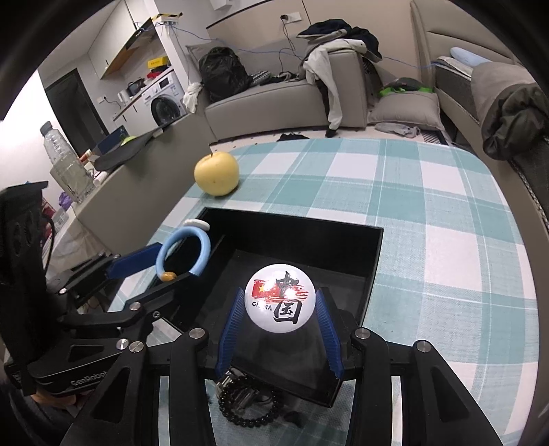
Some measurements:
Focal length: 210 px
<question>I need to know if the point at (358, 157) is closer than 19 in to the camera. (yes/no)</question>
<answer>Yes</answer>
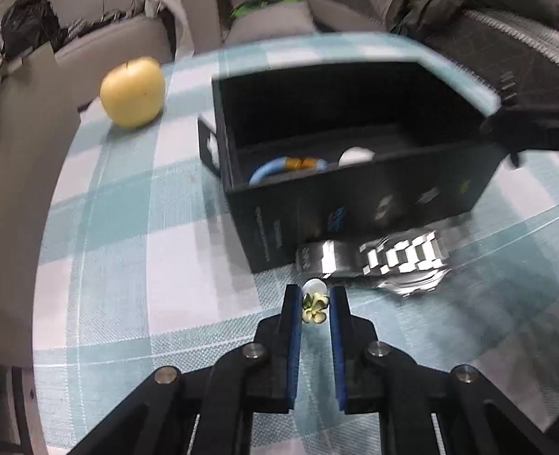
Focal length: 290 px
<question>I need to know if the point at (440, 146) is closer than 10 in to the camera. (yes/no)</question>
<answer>Yes</answer>
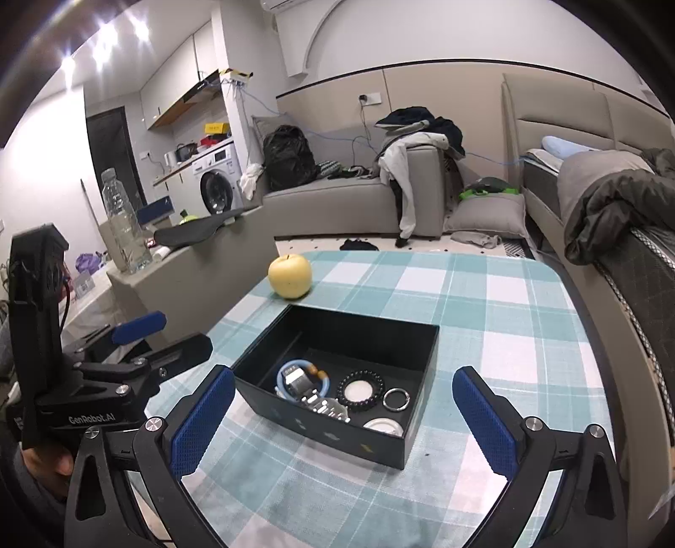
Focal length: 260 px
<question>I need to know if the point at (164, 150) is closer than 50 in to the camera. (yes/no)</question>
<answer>No</answer>
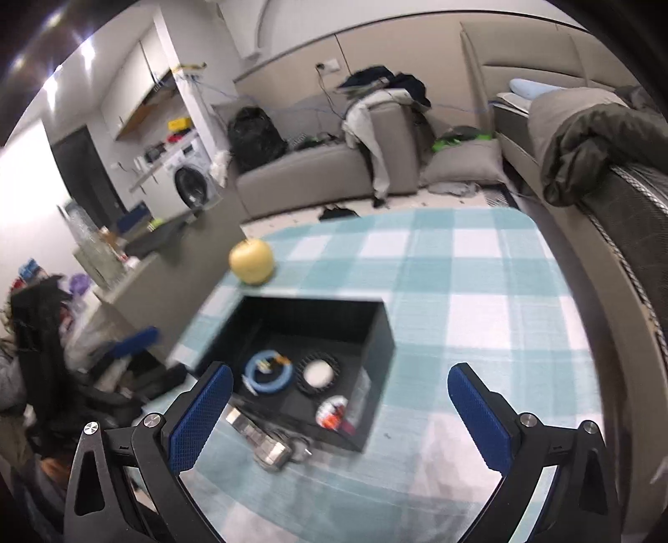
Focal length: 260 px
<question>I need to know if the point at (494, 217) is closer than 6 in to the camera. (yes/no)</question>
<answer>No</answer>
